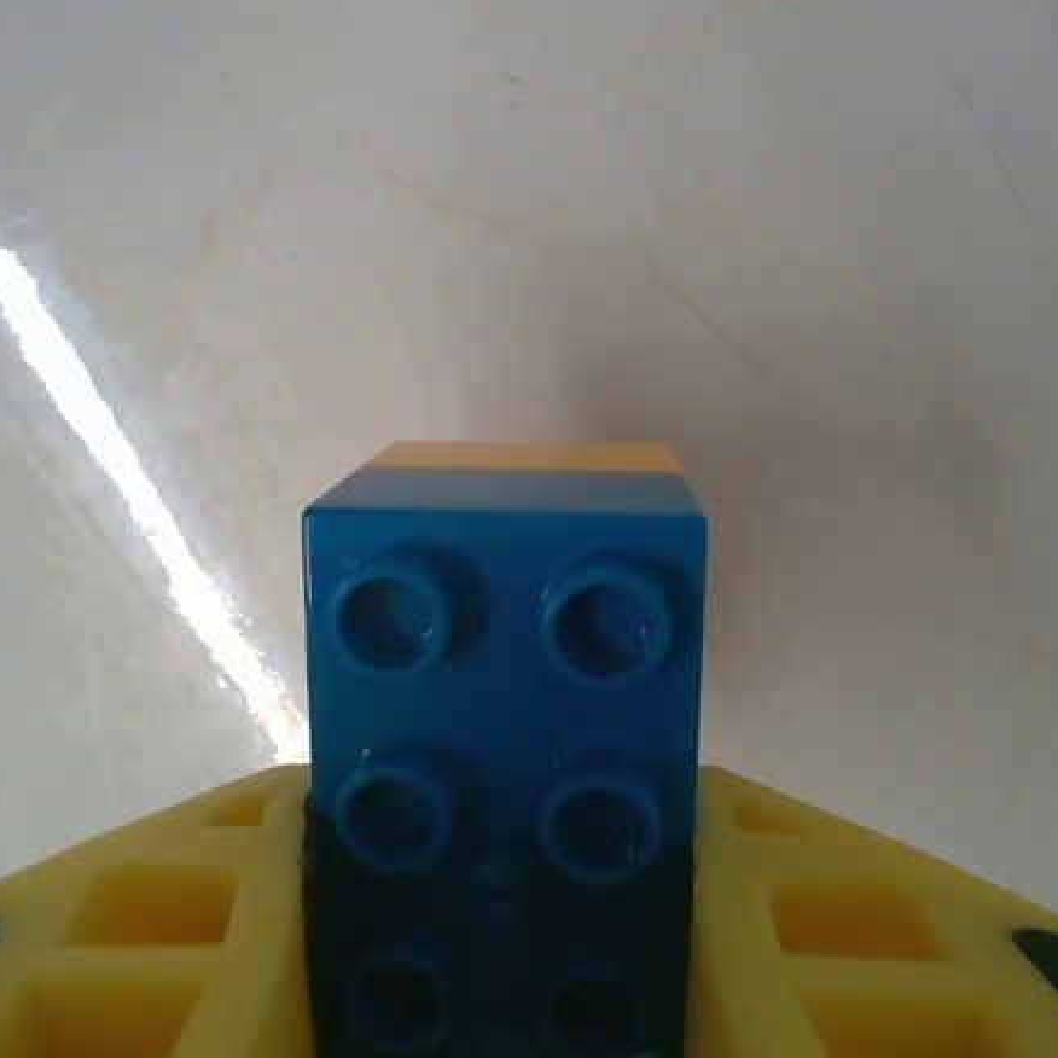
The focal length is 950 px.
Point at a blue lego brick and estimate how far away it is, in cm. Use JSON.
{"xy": [508, 617], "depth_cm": 7.2}
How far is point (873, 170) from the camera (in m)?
0.136
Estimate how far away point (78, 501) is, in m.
0.155
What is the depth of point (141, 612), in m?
0.158
